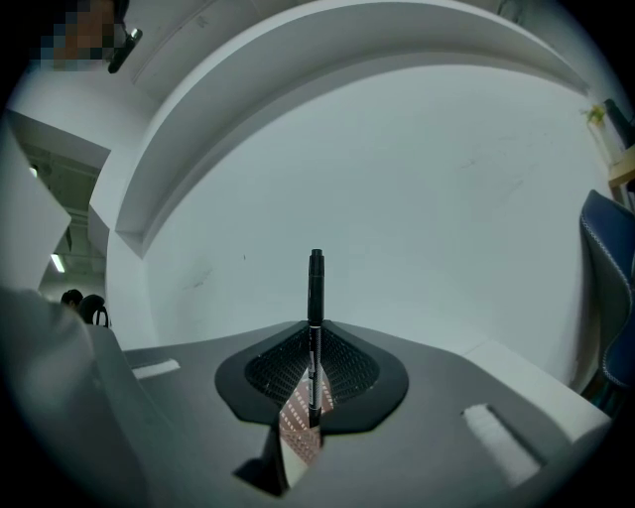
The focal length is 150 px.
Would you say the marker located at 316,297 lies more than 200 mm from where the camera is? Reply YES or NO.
NO
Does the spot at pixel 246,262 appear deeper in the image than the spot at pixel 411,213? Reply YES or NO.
YES
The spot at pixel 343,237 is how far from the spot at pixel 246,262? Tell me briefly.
Roughly 185 mm in a straight line.
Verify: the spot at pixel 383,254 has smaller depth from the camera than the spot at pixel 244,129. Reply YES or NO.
YES
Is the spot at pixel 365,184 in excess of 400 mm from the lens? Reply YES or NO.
NO
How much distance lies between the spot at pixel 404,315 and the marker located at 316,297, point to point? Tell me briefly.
approx 147 mm
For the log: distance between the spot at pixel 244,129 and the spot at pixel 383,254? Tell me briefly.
Estimated: 465 mm.
